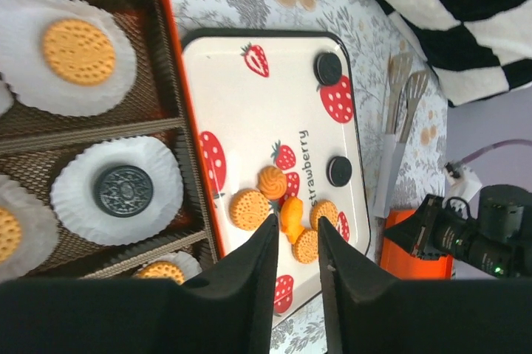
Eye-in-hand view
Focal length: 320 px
If this photo were flipped horizontally, would the black cookie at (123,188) appear on the right or left side of the gripper?

right

If a conveyor moved the black cookie sideways until it reached the gripper, would it carry the black cookie right or left in the camera image?

right

